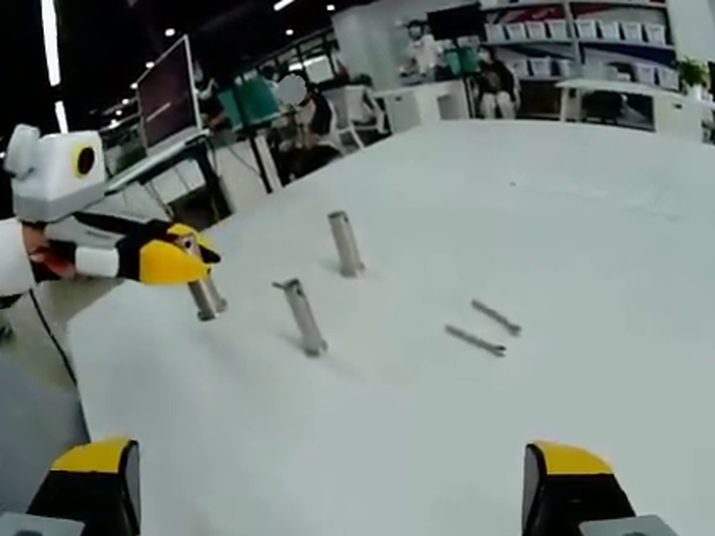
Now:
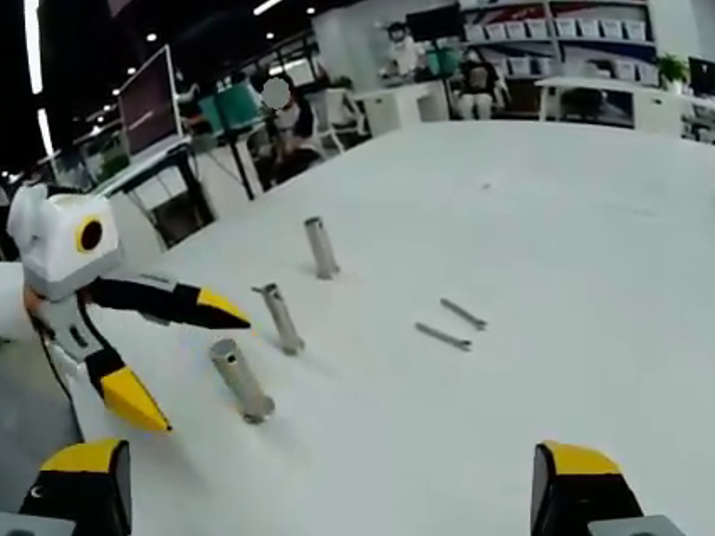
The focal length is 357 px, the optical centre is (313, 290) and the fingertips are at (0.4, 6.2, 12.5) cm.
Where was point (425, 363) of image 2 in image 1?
[455, 367]
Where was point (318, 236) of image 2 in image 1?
[342, 230]
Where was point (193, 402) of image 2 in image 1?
[208, 399]
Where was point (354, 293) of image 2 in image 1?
[380, 291]
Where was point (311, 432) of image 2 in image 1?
[329, 434]
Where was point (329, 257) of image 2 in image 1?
[354, 254]
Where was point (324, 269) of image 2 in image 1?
[348, 266]
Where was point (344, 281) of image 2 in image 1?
[369, 278]
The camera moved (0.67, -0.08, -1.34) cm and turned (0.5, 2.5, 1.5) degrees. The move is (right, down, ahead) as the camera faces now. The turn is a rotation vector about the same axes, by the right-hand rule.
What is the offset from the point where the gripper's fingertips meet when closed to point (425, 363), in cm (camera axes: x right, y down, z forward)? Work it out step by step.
In image 1: (455, 367)
Lens distortion: too large to triangulate
Depth ≈ 24.1 cm
Right of the camera ≈ 7.9 cm
Down from the camera ≈ 5.2 cm
Offset = (right, down, depth) − fingertips = (7.9, 5.2, 24.1) − (0.4, 6.2, 12.5) = (7.5, -1.0, 11.6) cm
Between the fingers? no
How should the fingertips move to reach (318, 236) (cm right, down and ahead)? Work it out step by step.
In image 1: (342, 230)
Lens distortion: small
With the camera's turn undone = (342, 230) rotated by (-0.5, -2.5, -1.5) degrees = (325, 233)
Shift in x = 325 − 318 = 7 px, too small to triangulate
Depth ≈ 35.6 cm
Right of the camera = (x − centre x) × depth ÷ focal length = (318 − 313) × 35.6 ÷ 357 = 0.5 cm
Down from the camera = (y − centre y) × depth ÷ focal length = (236 − 290) × 35.6 ÷ 357 = -5.4 cm
Offset = (right, down, depth) − fingertips = (0.5, -5.4, 35.6) − (0.4, 6.2, 12.5) = (0.1, -11.6, 23.1) cm
Between the fingers? no
